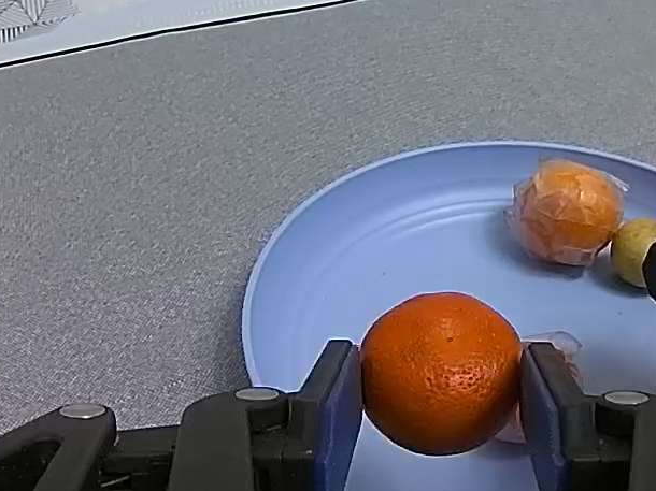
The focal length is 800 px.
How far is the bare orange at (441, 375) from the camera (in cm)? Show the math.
Real size ≈ 3.3 cm
Endpoints: (441, 293), (441, 455)
Size in pixels = 455 − 293 = 162 px
Distance from the camera = focal length × real size ÷ size in pixels = 800 × 3.3 ÷ 162 = 16.3 cm
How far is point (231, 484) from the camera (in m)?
0.08
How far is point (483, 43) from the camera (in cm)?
47.8
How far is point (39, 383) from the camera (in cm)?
23.9
